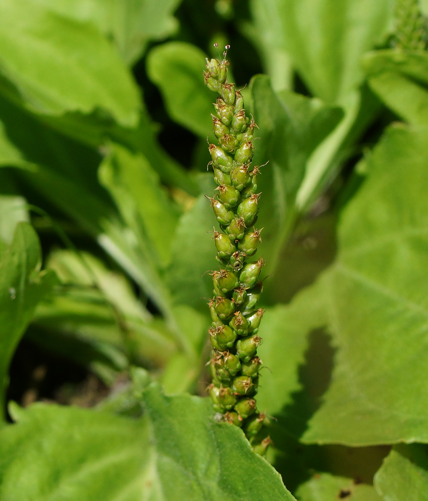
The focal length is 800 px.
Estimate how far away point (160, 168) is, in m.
0.176
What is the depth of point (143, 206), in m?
0.159
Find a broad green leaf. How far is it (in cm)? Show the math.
Location: (284, 155)
Edges: (270, 269), (292, 93)
Apparent size = sqrt((292 - 270)**2 + (269 - 93)**2) = 177 px
Physical size ~ 3.1 cm
Depth = focal length * physical size / apparent size = 800 * 3.1 / 177 = 14.0 cm
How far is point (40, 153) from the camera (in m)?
0.179
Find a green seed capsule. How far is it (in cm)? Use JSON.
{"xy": [250, 273], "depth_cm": 9.7}
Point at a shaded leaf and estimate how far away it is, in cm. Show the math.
Location: (183, 84)
Edges: (165, 43), (205, 137)
Apparent size = sqrt((205 - 165)**2 + (137 - 43)**2) = 102 px
Physical size ~ 2.1 cm
Depth = focal length * physical size / apparent size = 800 * 2.1 / 102 = 16.5 cm
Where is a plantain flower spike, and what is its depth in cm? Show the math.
Location: (233, 260)
Edges: (227, 47), (257, 453)
Apparent size = sqrt((257 - 227)**2 + (453 - 47)**2) = 407 px
Physical size ~ 4.9 cm
Depth = focal length * physical size / apparent size = 800 * 4.9 / 407 = 9.6 cm
